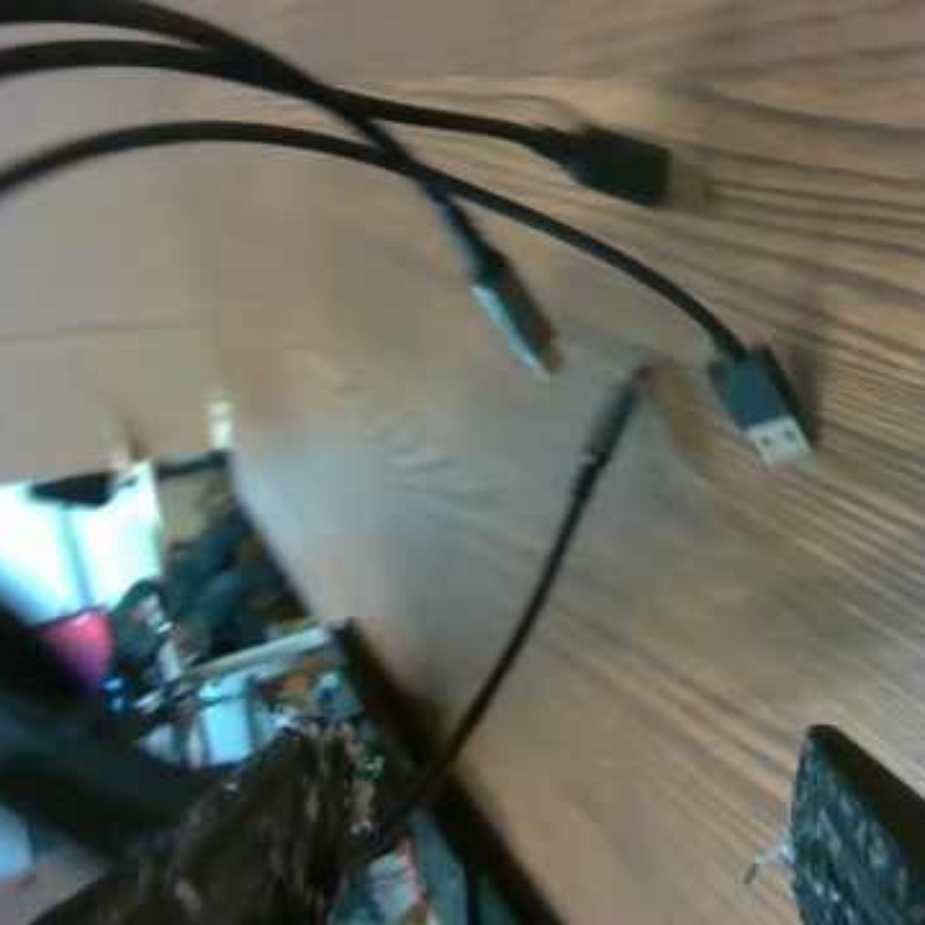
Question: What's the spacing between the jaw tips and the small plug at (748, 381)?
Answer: around 12.5 cm

